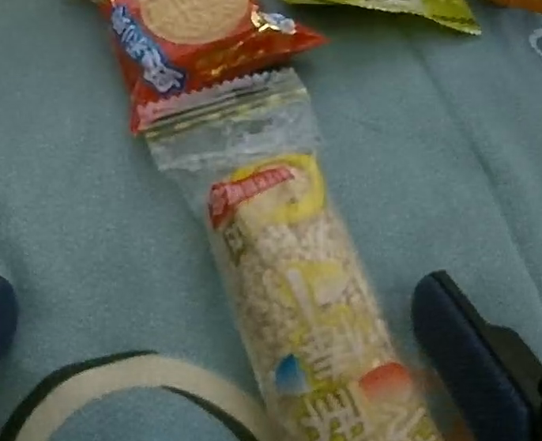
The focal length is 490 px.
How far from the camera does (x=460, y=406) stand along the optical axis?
0.092 meters

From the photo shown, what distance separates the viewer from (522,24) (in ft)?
0.571

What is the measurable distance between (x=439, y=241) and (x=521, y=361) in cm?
5.2

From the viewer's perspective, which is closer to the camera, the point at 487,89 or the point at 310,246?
the point at 310,246

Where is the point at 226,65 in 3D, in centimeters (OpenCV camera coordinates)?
(-1.2, -4.2, 12.9)

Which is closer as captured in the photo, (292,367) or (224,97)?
(292,367)

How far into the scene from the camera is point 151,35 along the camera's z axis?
12.6 centimetres

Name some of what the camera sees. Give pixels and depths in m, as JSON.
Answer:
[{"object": "long puffed-rice bar", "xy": [323, 348], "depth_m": 0.091}, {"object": "red biscuit packet", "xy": [197, 16], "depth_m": 0.129}]

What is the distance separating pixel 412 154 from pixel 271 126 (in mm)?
45

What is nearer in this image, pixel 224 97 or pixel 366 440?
pixel 366 440

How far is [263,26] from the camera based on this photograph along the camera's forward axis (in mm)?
131

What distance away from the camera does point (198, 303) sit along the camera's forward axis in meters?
0.115

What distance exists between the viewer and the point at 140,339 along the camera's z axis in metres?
0.109

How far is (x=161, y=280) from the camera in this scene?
116mm

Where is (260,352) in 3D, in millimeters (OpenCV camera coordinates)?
(-2, 27, 97)

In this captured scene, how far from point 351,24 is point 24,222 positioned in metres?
0.125

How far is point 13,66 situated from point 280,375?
0.128m

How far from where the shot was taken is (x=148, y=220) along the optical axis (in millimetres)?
123
